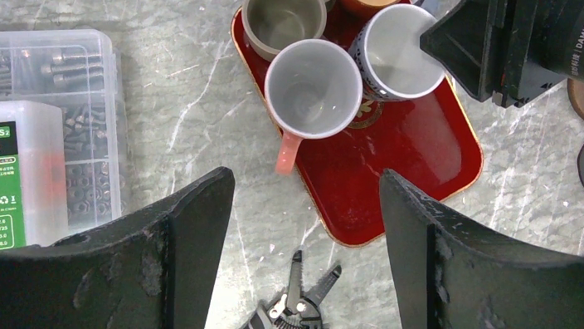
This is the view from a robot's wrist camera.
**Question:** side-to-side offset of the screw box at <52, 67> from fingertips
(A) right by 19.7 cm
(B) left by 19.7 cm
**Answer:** B

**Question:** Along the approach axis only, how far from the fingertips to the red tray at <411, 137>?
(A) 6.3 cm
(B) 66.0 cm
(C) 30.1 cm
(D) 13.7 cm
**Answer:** D

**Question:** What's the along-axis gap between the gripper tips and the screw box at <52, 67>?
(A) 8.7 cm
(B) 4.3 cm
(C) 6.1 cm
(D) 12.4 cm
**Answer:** D

